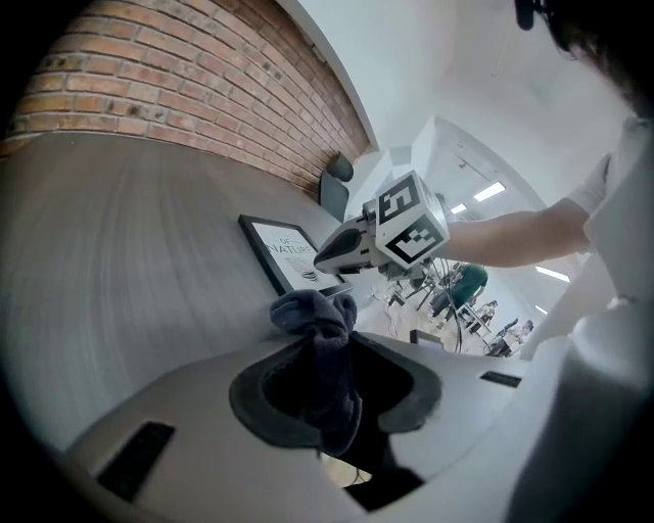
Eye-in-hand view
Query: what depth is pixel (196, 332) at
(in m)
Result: It's 0.095 meters away.
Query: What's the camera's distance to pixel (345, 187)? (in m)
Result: The camera is 1.340 meters from pixel (345, 187).
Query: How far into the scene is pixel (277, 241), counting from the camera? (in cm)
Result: Depth: 27.2 centimeters.
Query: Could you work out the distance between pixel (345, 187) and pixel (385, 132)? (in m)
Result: Around 0.601 meters, point to point.
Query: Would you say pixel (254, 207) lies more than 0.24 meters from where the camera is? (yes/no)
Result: Yes.
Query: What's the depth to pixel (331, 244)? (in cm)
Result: Roughly 25.5 centimeters from the viewpoint.
